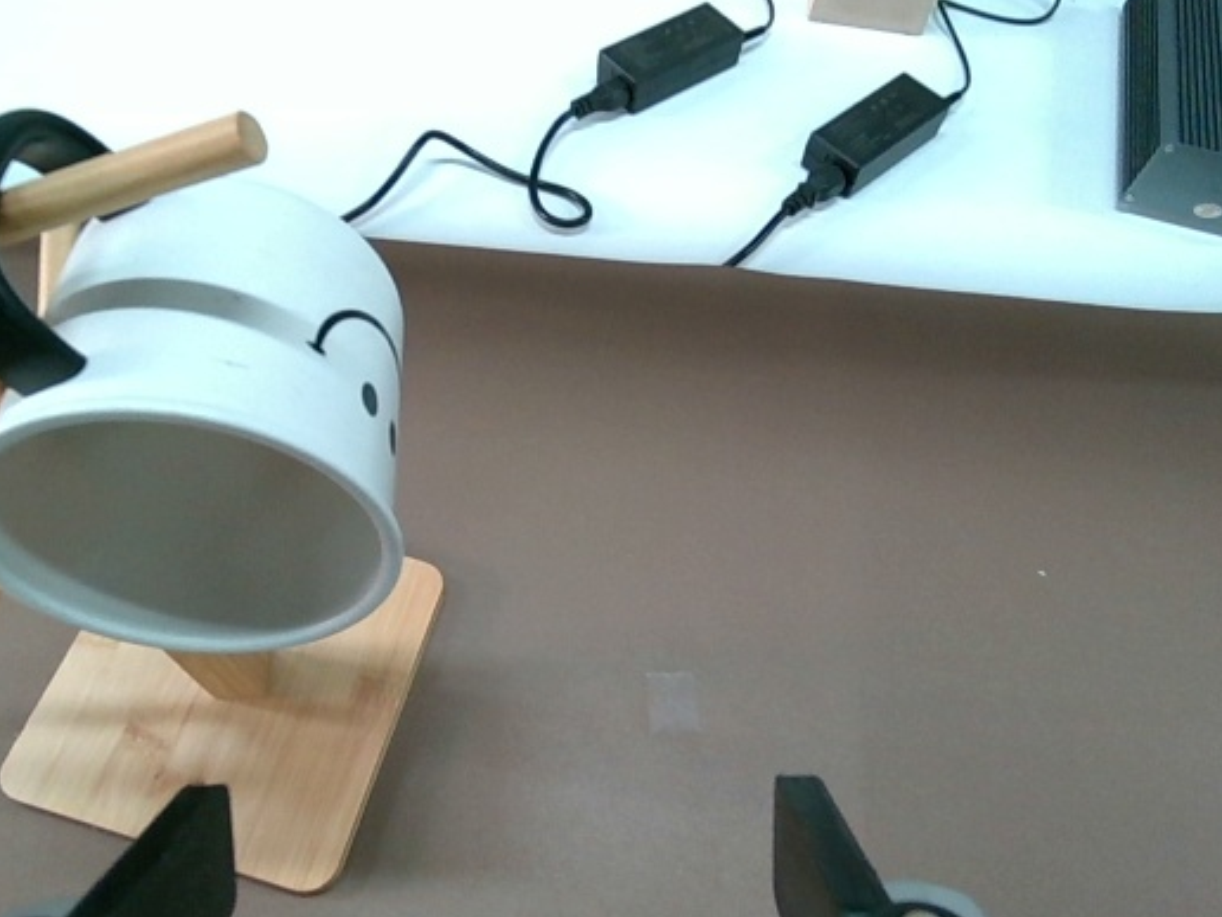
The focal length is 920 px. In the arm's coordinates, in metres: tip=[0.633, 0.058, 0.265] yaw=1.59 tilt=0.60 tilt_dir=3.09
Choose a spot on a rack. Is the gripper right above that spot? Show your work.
Rack: at (254, 749)
Where the gripper would land: (520, 897)
Offset right in the picture ≈ -0.122 m
Offset up in the picture ≈ 0.062 m
Picture right, in the arm's axes = (cos(yaw), sin(yaw)) = (cos(1.59), sin(1.59)) = (-0.019, 1.000)
Picture up, in the arm's axes = (-sin(yaw), cos(yaw)) = (-1.000, -0.019)
Move = offset right × picture right + offset up × picture up = -0.122 × (-0.019, 1.000) + 0.062 × (-1.000, -0.019) = (-0.060, -0.123) m
Target = tip + move = (0.633, 0.058) + (-0.060, -0.123) = (0.573, -0.065) m
Length of the move = √((-0.060)² + (-0.123)²) = 0.137 m
Lined up (within 0.02 m)? 0.137 ≥ 0.02, so no
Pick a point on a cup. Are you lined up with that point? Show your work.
Cup: at (193, 456)
Where the gripper would land: (520, 897)
Offset right in the picture ≈ -0.085 m
Offset up in the picture ≈ 0.093 m
Picture right, in the arm's axes = (cos(yaw), sin(yaw)) = (cos(1.59), sin(1.59)) = (-0.019, 1.000)
Picture up, in the arm's axes = (-sin(yaw), cos(yaw)) = (-1.000, -0.019)
Move = offset right × picture right + offset up × picture up = -0.085 × (-0.019, 1.000) + 0.093 × (-1.000, -0.019) = (-0.091, -0.087) m
Target = tip + move = (0.633, 0.058) + (-0.091, -0.087) = (0.542, -0.029) m
Length of the move = √((-0.091)² + (-0.087)²) = 0.126 m
Lined up (within 0.02 m)? 0.126 ≥ 0.02, so no
